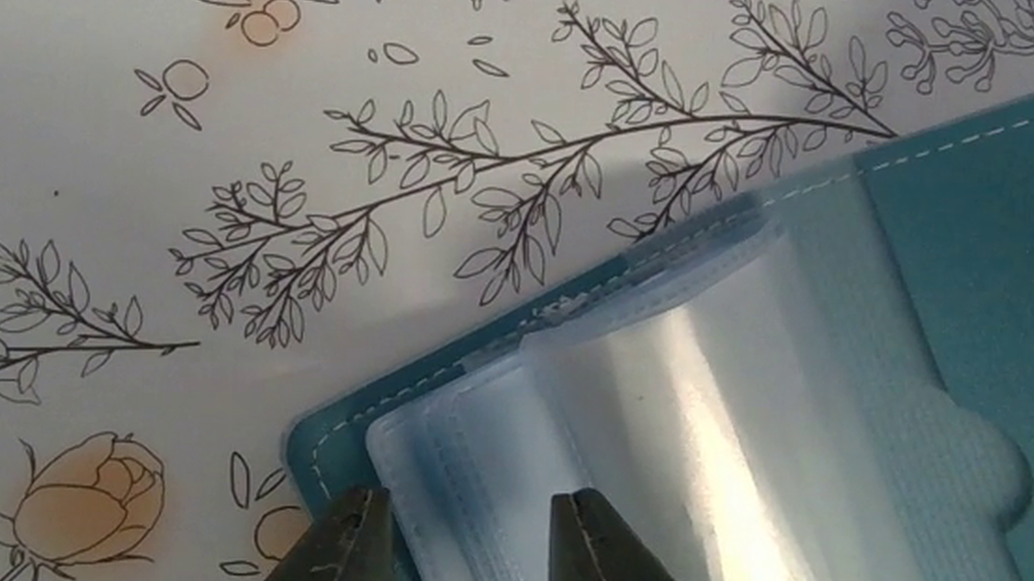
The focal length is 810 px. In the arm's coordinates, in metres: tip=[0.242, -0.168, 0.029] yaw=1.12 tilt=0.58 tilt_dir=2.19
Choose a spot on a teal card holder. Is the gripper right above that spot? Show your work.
Teal card holder: at (1019, 241)
Where the gripper would land: (437, 497)
Offset right in the picture ~ 0.077 m
Offset up in the picture ~ 0.034 m
Picture right, in the arm's axes = (cos(yaw), sin(yaw)) = (cos(1.12), sin(1.12)) = (0.436, 0.900)
Picture up, in the arm's axes = (-sin(yaw), cos(yaw)) = (-0.900, 0.436)
Move = offset right * picture right + offset up * picture up = 0.077 * (0.436, 0.900) + 0.034 * (-0.900, 0.436) = (0.003, 0.084) m
New position = tip + move = (0.242, -0.168) + (0.003, 0.084) = (0.245, -0.084) m
Distance to move = sqrt(0.003**2 + 0.084**2) = 0.084 m
Lined up (within 0.02 m)? 0.084 >= 0.02, so no
